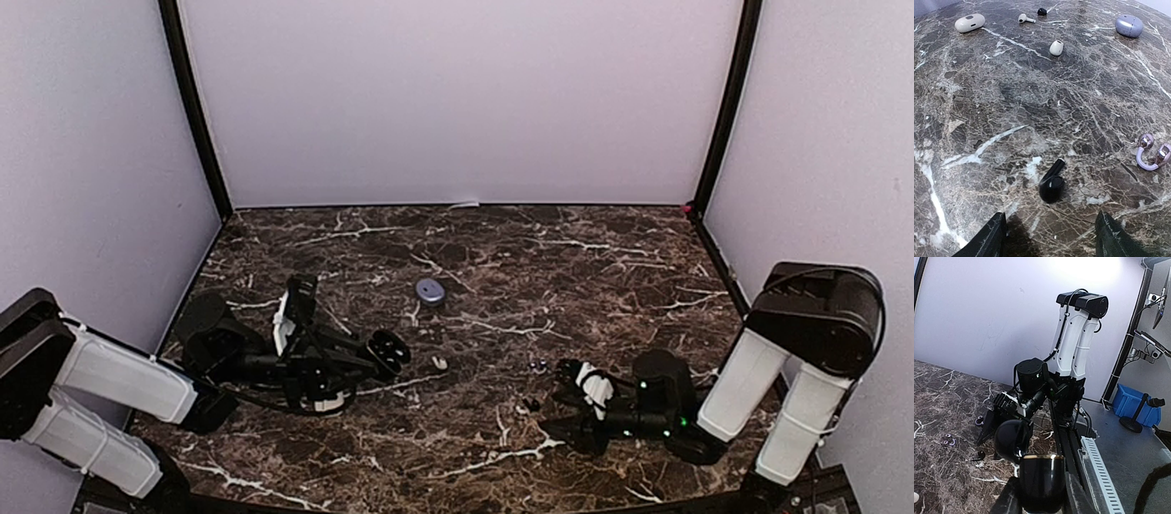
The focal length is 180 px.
point (x=1122, y=77) depth: 179 mm
point (x=1108, y=186) depth: 110 mm
farther one between point (x=1083, y=52) and the small black stemmed earbud located at (x=1052, y=185): point (x=1083, y=52)
point (x=969, y=140) range from camera: 135 mm
